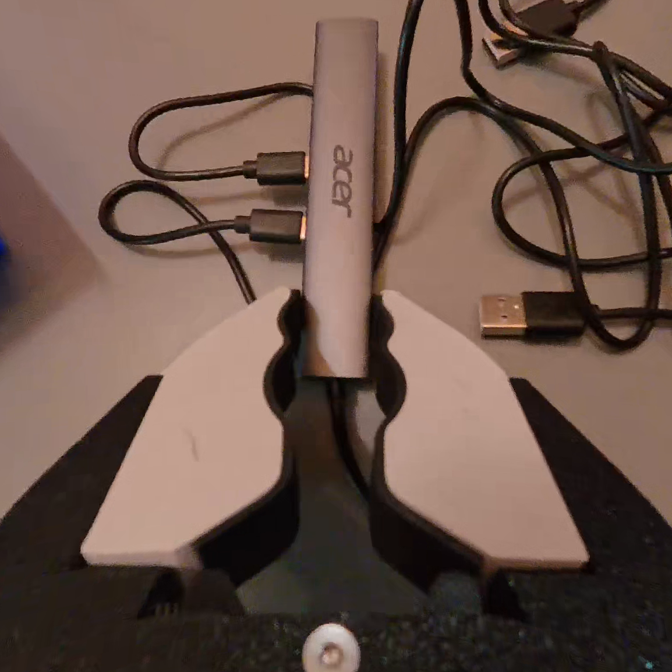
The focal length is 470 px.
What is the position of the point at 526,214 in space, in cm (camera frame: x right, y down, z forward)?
(6.1, -3.9, 15.1)

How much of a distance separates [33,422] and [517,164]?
0.571 ft

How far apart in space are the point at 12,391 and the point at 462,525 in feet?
0.500

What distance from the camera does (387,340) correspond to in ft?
0.344

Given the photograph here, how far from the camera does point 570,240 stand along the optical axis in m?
0.137

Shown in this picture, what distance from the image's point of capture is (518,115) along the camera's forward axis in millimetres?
153

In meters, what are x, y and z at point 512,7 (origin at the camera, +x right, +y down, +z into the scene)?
(0.063, -0.118, 0.167)

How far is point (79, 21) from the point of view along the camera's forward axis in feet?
0.604

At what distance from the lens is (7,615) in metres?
0.056

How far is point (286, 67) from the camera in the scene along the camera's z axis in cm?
17.1

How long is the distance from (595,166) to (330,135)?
8.6 centimetres

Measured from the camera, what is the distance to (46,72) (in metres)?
0.180

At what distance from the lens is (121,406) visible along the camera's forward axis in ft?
0.283

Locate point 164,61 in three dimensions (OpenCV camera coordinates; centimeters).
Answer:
(-6.5, -10.4, 17.6)

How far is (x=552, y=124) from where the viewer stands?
0.148 meters
